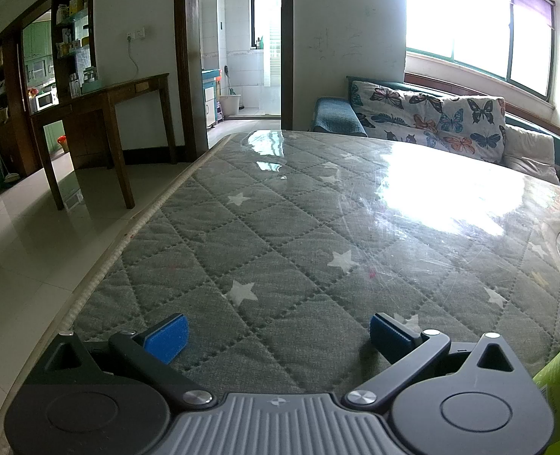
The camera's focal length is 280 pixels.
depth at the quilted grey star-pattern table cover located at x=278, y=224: 0.24 m
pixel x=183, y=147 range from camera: 2.13 m
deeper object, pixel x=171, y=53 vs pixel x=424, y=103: pixel x=171, y=53
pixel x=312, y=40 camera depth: 1.58 m
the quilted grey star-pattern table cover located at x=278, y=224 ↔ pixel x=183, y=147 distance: 2.14 m
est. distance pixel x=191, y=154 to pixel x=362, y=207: 2.14 m
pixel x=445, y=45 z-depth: 1.92 m
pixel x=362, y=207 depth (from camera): 0.26 m
